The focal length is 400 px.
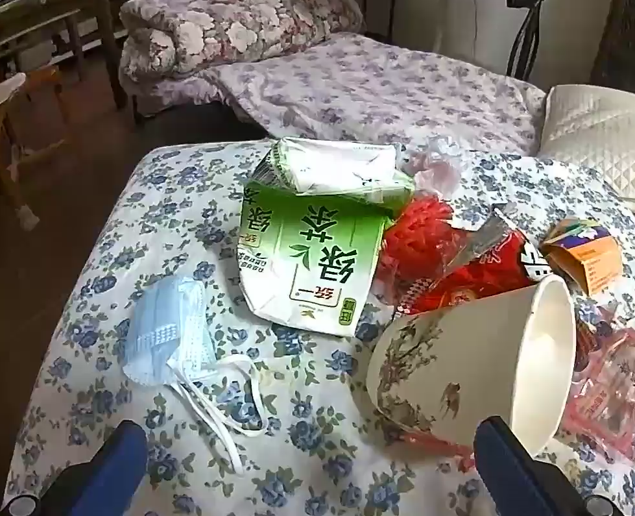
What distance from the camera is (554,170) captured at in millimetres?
362

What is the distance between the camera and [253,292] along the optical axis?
0.698ft

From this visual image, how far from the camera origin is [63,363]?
197 mm

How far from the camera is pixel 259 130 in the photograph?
0.891m

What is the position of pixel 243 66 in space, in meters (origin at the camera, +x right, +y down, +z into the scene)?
(-0.206, -0.555, 1.044)

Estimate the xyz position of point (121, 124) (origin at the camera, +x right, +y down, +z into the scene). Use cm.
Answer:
(-85.0, -61.3, 154.8)

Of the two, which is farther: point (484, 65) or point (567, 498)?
point (484, 65)

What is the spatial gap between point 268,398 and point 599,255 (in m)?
0.226

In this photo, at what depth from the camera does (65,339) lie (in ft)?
0.684

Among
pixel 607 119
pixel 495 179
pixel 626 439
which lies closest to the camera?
pixel 626 439

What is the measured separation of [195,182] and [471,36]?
1.461 m

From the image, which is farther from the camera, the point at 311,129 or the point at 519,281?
the point at 311,129

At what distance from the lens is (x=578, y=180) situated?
14.06 inches

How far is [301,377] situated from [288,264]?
2.46 inches

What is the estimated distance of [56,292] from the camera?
0.911m

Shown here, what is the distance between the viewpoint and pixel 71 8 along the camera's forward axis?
124.3cm

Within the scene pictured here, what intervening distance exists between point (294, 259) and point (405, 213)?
0.226ft
